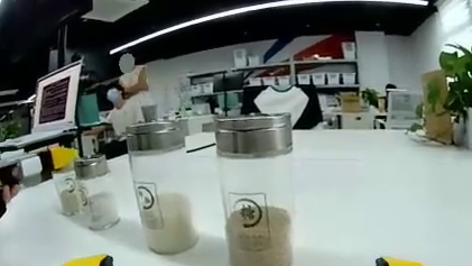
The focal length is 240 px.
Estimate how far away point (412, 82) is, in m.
3.891
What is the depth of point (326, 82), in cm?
447.5
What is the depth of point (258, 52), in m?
4.863
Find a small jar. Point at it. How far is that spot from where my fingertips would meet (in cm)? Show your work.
Where the fingertips would meet: at (264, 250), depth ≈ 12.8 cm
Small jar: at (252, 143), depth ≈ 14.1 cm
Ahead = object depth − fingertip depth = 14.1 − 12.8 = 1.3 cm
Right of the fingertips ≈ -0.6 cm
Down from the fingertips ≈ -6.2 cm
Straight-line distance = √(ahead² + right² + down²) = √(1.3² + (-0.6)² + (-6.2)²) = 6.4 cm
